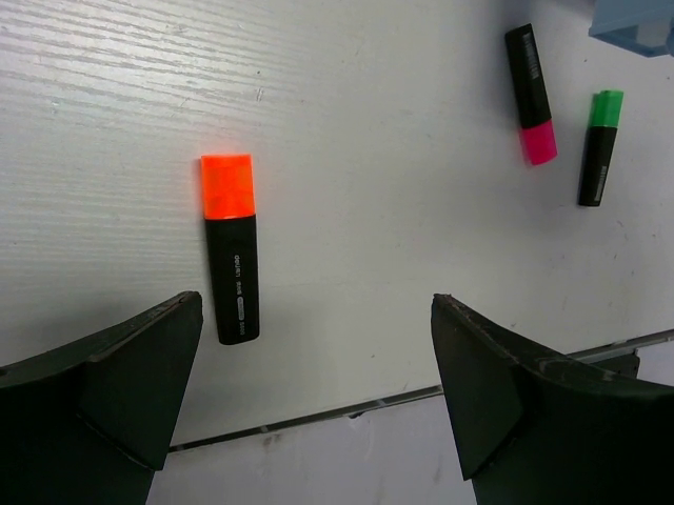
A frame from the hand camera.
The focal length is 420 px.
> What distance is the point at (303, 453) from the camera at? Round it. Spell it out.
Eleven inches.
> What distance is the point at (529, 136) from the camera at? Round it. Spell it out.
Thirteen inches.
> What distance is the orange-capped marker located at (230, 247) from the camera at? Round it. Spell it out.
Nine inches.
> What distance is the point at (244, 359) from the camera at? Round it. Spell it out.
Ten inches.
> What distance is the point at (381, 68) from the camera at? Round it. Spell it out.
Ten inches.
